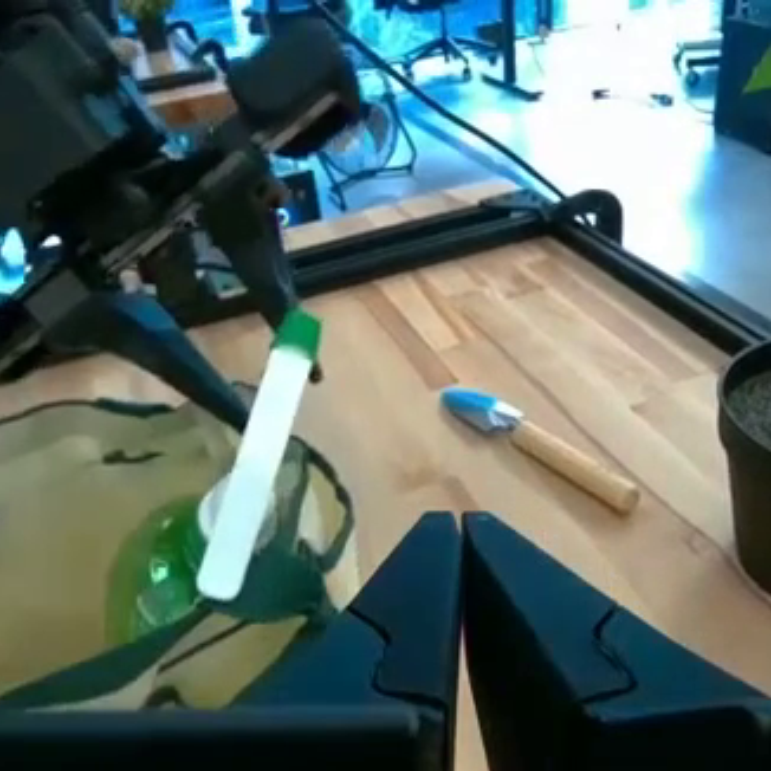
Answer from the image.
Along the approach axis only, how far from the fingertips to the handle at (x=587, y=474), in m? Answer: It's 0.317 metres.
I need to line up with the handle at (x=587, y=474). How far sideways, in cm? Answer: From here, 10.0 centimetres right.
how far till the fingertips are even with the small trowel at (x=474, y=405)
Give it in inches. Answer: 15.7 inches.
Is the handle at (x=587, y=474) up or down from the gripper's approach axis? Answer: In the gripper frame, pointing straight at the handle at (x=587, y=474) requires the gripper to move down.
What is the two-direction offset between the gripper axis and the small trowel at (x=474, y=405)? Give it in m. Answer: The gripper should go 0.040 metres right and 0.118 metres down.
